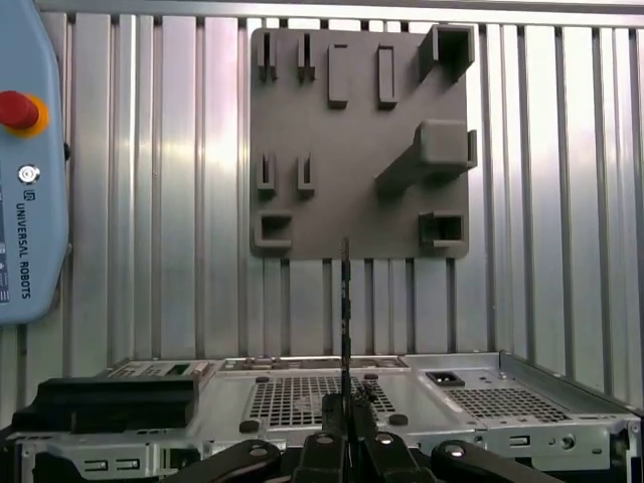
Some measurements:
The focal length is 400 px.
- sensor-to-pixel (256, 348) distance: 0.37 meters.
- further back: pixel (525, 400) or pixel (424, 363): Pixel (424, 363).
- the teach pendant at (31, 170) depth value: 0.33 meters.
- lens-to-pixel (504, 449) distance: 0.21 meters.
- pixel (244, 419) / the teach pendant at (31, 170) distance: 0.27 meters.
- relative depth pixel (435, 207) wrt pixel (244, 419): 0.15 meters.
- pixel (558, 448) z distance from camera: 0.21 meters.
